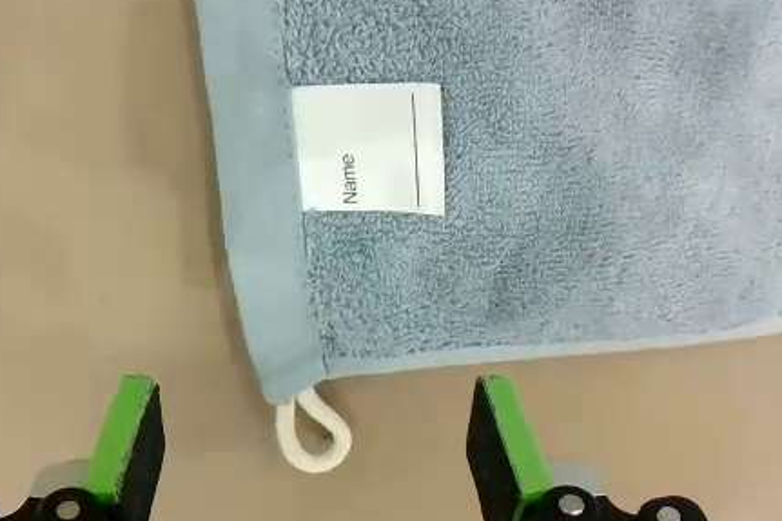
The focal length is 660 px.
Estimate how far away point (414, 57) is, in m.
0.14
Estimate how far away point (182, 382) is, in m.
0.18
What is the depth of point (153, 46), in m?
0.14
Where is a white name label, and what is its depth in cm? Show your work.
Position in the image: (369, 147)
Edges: (296, 148), (441, 148)
Size in pixels = 441 − 296 = 145 px
Actual size ≈ 3.4 cm
Depth = focal length × actual size / size in pixels = 660 × 3.4 / 145 = 15.5 cm
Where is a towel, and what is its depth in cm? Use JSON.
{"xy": [583, 22], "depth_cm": 13.6}
